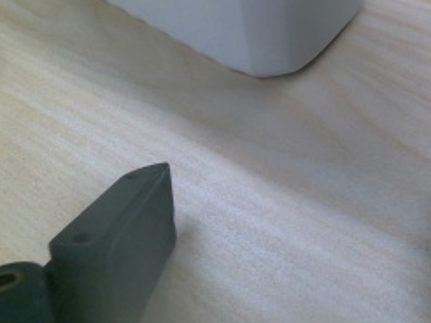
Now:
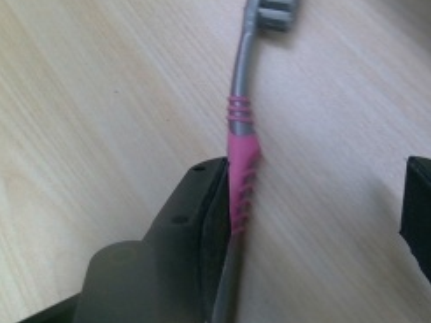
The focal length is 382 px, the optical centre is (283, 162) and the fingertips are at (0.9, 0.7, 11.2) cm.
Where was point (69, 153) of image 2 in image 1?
out of view
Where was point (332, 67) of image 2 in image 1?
[9, 127]
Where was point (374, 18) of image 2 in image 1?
[57, 74]
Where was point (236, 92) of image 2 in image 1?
out of view
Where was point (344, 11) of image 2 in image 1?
[27, 75]
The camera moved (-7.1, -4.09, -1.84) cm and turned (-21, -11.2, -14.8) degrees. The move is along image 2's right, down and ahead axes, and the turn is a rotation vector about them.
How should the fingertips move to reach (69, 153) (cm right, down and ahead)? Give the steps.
Match in image 1: out of view, so can't triangulate
Depth: about 14.6 cm
Right of the camera = (x - centre x) * depth / focal length = (69 - 283) * 14.6 / 382 = -8.2 cm
Down from the camera = (y - centre y) * depth / focal length = (153 - 162) * 14.6 / 382 = -0.3 cm
Offset = (right, down, depth) - fingertips = (-8.2, -0.3, 14.6) - (0.9, 0.7, 11.2) = (-9.1, -1.0, 3.4) cm
Would closing now pinch that exact spot? no
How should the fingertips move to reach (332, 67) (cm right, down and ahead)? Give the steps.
Match in image 1: (9, 127)
Lens distortion: small
With the camera's turn undone = (9, 127) rotated by (21, 11.2, 14.8) degrees = (117, -76)
Shift in x = 117 - 332 = -215 px
Pixels from centre = 117 - 283 = -166 px
Depth = (focal length * move right - pixels from centre * move ahead) / shift = (382 * (-7.1) - (-166) * (-1.84)) / (-215) = (-2712.2 - 305.44) / (-215) = -3017.64 / (-215) = 14.0 cm
Right of the camera = (x - centre x) * depth / focal length = (332 - 283) * 14.0 / 382 = 1.8 cm
Down from the camera = (y - centre y) * depth / focal length = (67 - 162) * 14.0 / 382 = -3.5 cm
Offset = (right, down, depth) - fingertips = (1.8, -3.5, 14.0) - (0.9, 0.7, 11.2) = (0.9, -4.2, 2.8) cm
Would closing now pinch that exact spot? no
